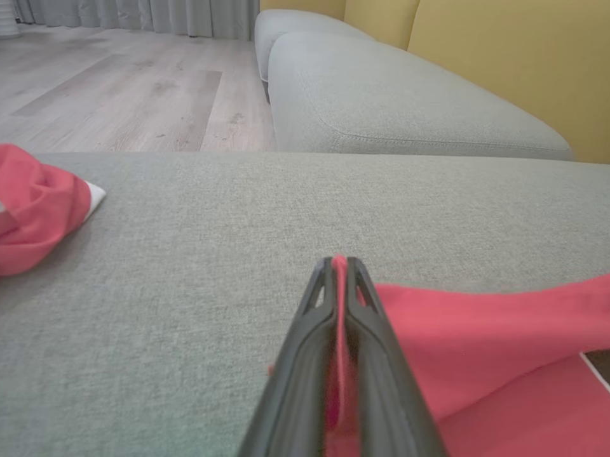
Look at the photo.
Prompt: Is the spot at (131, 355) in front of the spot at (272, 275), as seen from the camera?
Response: yes

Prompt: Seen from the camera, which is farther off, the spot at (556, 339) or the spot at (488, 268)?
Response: the spot at (488, 268)

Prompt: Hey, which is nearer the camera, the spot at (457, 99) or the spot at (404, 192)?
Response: the spot at (404, 192)

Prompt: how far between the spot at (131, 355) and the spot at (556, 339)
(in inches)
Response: 7.2 inches

